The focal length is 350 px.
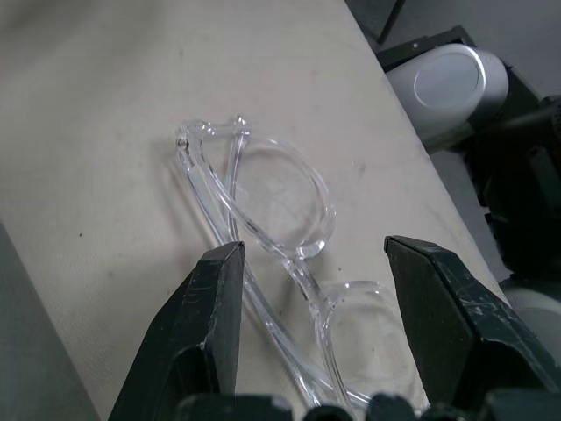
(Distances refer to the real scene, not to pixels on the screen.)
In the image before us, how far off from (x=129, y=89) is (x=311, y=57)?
82 millimetres

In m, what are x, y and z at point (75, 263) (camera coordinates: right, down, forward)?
(-0.066, 0.016, 0.110)

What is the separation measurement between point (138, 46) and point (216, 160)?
0.06m

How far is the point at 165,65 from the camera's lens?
14.1 centimetres

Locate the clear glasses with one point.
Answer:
(273, 189)

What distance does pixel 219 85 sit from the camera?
0.14m

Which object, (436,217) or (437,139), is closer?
(436,217)

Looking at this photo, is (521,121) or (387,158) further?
(521,121)

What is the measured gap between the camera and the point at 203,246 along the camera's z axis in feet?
0.40

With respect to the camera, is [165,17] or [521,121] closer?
[165,17]

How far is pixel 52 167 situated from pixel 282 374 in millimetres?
105

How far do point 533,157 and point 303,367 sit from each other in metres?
0.24

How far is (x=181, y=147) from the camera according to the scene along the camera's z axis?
0.430ft

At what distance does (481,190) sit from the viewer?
0.31m

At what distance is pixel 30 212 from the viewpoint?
112 mm

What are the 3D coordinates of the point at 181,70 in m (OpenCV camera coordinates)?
(-0.041, -0.058, 0.142)

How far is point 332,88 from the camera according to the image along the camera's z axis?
0.16 meters

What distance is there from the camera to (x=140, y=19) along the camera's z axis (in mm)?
144
